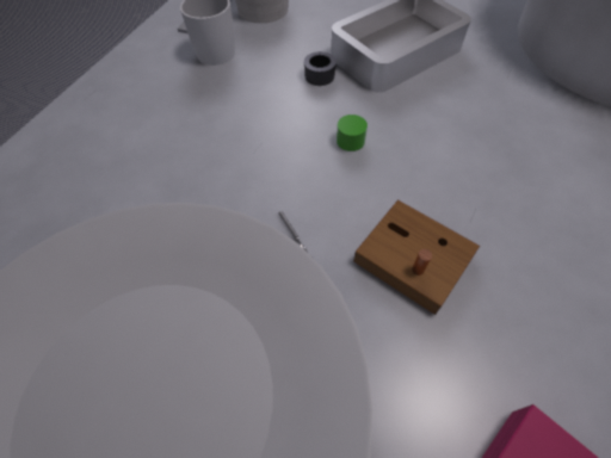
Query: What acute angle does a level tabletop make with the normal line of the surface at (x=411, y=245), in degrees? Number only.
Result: 90
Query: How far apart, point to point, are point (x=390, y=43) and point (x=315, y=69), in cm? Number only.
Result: 9.4
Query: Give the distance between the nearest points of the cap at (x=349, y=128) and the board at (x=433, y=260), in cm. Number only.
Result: 6.7
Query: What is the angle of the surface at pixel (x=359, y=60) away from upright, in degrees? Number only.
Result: 1
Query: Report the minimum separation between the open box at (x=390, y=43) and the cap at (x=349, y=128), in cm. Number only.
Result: 5.7
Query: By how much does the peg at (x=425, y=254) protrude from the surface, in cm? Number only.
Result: 2.0
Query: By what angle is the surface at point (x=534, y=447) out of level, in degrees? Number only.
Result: 0
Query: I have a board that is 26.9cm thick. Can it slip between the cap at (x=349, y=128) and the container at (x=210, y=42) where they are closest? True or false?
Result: false
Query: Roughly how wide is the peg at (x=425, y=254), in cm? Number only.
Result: 0.8
